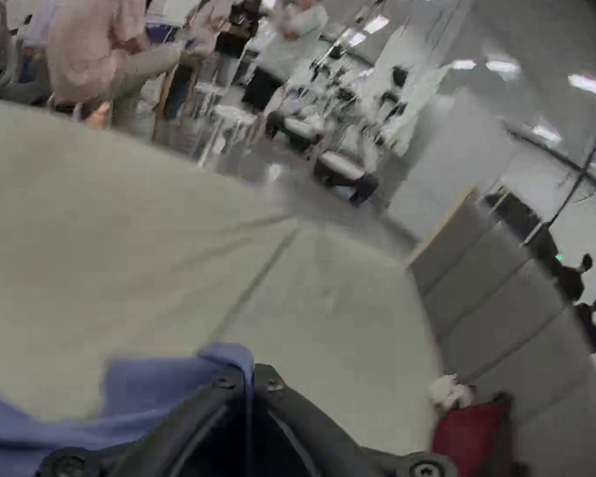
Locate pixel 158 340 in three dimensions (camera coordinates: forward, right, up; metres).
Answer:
(0.270, -0.176, -0.131)

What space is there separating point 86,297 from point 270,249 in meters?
0.372

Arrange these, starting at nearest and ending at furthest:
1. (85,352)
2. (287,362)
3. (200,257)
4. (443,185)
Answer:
1. (85,352)
2. (287,362)
3. (200,257)
4. (443,185)

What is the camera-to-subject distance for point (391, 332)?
544 millimetres

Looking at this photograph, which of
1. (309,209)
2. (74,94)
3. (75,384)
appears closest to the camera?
(75,384)

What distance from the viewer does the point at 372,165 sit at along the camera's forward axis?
2655 mm

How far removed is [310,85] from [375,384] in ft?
11.162

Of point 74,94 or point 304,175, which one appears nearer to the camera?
point 74,94

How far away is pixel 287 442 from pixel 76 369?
285mm

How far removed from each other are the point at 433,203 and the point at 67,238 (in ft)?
10.199

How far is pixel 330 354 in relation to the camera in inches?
16.04

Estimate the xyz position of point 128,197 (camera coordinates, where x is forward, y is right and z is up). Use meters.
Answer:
(0.430, -0.339, 0.091)

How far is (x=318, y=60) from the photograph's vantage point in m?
2.767

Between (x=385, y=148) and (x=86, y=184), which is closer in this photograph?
(x=86, y=184)

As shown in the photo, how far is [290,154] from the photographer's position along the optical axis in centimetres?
313.7

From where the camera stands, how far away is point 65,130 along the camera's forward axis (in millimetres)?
477

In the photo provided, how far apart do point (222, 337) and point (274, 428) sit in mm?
290

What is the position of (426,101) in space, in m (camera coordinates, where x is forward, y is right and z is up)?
(2.722, 1.705, 1.744)

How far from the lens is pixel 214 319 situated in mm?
342

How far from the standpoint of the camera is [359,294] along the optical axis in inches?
23.28

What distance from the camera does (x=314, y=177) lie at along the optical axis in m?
2.755

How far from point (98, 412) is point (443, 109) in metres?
3.314
